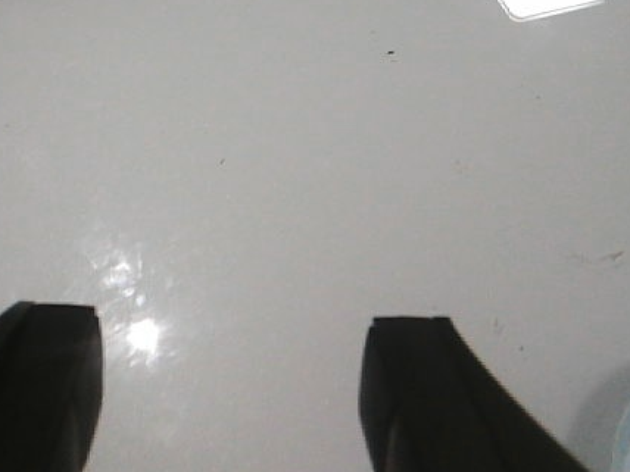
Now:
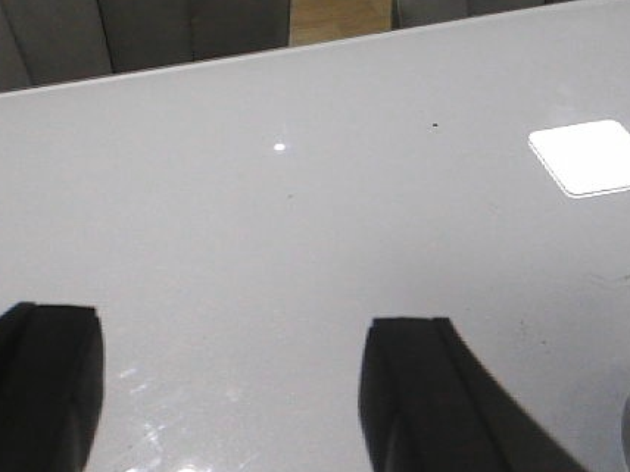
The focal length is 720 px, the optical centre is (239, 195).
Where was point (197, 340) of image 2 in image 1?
[124, 369]
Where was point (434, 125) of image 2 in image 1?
[390, 54]
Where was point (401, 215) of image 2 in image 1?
[355, 182]
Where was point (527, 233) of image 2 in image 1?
[501, 199]
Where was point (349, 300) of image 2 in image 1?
[299, 304]
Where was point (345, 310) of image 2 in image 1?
[295, 318]
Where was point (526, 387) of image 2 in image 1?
hidden
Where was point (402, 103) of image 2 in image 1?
[351, 24]
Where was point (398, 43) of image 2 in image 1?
out of view
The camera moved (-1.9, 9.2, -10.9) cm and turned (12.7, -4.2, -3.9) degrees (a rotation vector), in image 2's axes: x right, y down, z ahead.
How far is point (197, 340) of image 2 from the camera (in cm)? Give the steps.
In image 1: (124, 369)
Lens distortion: small
With the camera's turn undone = (124, 369) rotated by (-12.7, 4.2, 3.9) degrees = (153, 540)
Parallax in y = 540 - 340 = 200 px
Pixels from centre = 540 - 195 = 345 px
Depth = (focal length · move down - pixels from centre · move ahead) / parallax = (720 · 9.2 - 345 · (-10.9)) / 200 = (6624 - (-3760.5)) / 200 = 10384.5 / 200 = 51.9 cm
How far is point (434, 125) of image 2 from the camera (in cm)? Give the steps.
In image 1: (390, 54)
Lens distortion: small
With the camera's turn undone = (390, 54) rotated by (-12.7, 4.2, 3.9) degrees = (447, 227)
Parallax in y = 227 - 125 = 102 px
Pixels from centre = 227 - 195 = 32 px
Depth = (focal length · move down - pixels from centre · move ahead) / parallax = (720 · 9.2 - 32 · (-10.9)) / 102 = (6624 - (-348.8)) / 102 = 6972.8 / 102 = 68.4 cm
